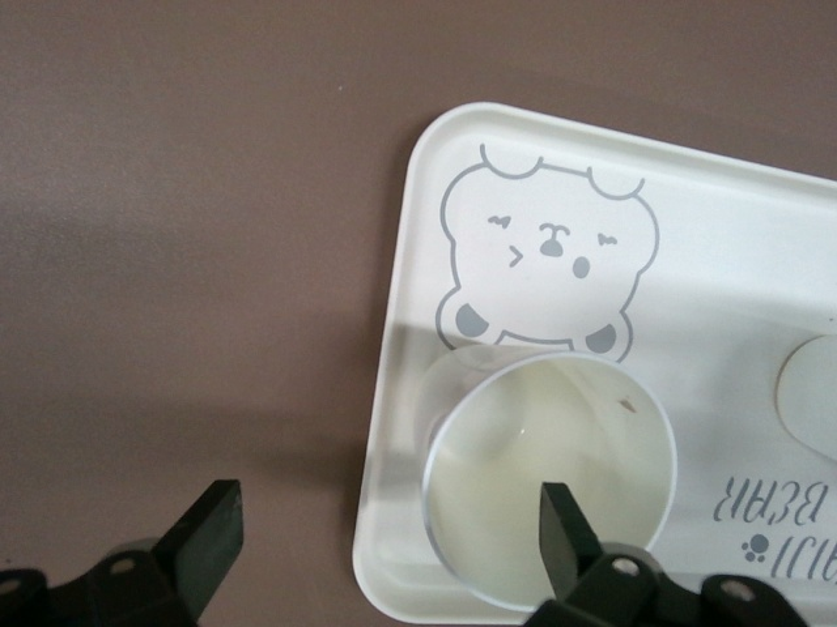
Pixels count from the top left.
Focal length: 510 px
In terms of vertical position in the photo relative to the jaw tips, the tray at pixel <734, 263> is further up.
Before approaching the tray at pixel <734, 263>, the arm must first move 160 millimetres to the right and 82 millimetres up.
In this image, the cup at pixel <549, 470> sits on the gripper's right.
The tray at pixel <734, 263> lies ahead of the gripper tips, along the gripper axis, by 85 millimetres.
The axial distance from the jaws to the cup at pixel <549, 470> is 48 millimetres.
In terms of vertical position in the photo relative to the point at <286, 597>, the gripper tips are further up.
